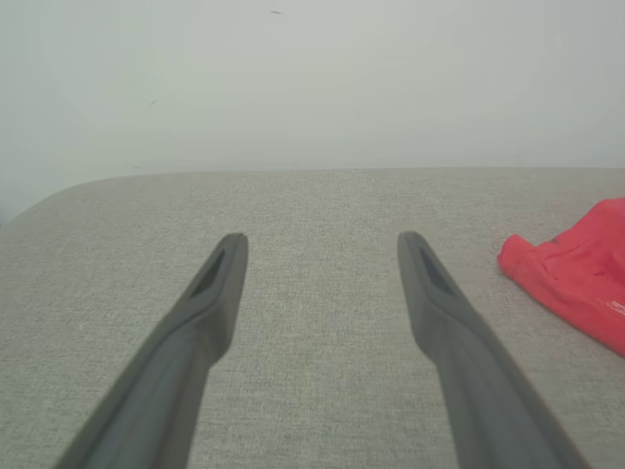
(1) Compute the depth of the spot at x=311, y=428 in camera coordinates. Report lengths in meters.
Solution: 0.194 m
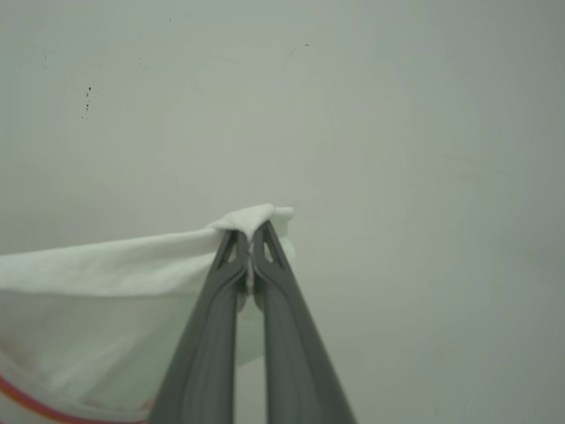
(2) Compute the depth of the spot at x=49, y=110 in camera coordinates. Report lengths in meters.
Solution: 0.394 m
